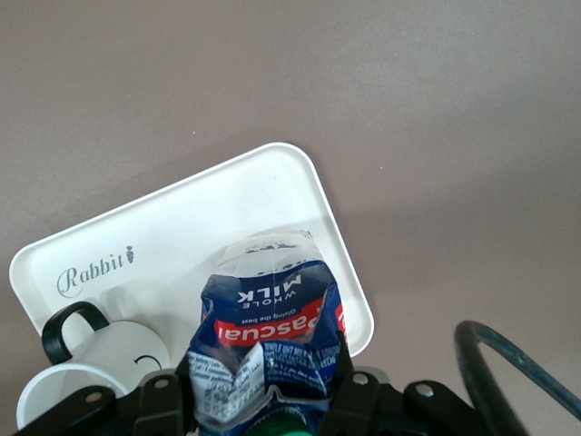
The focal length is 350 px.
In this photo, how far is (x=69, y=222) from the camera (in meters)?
0.334

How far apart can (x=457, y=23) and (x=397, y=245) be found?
0.206 meters

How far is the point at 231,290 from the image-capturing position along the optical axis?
0.148m

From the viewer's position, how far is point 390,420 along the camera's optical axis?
103 millimetres

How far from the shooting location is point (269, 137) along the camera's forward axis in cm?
32.2

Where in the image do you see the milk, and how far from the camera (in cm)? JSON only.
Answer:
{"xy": [272, 318], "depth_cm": 12.8}

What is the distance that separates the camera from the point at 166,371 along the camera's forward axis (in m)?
0.122

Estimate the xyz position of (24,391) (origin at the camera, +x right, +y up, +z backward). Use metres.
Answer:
(-0.205, -0.132, -0.267)

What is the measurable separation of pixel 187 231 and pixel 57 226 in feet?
0.416

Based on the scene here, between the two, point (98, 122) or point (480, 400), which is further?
point (98, 122)

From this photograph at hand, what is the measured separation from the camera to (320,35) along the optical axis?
12.11 inches

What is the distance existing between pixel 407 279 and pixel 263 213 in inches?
6.13

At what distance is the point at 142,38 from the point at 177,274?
216 millimetres

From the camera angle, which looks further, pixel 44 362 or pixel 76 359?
pixel 44 362

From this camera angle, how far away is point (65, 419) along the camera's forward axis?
0.314 ft

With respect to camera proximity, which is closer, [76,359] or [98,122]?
[76,359]

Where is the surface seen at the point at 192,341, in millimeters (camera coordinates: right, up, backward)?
(-36, -44, -127)

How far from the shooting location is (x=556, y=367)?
0.365 metres
